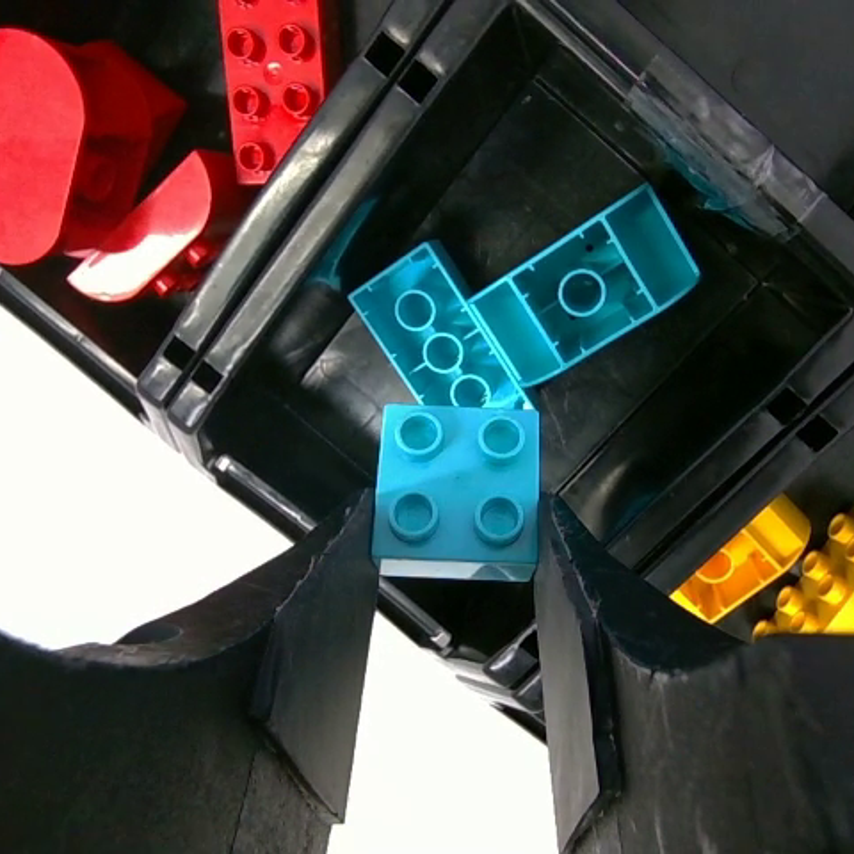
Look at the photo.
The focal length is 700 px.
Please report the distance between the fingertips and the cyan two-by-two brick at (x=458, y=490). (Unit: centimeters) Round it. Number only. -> 1
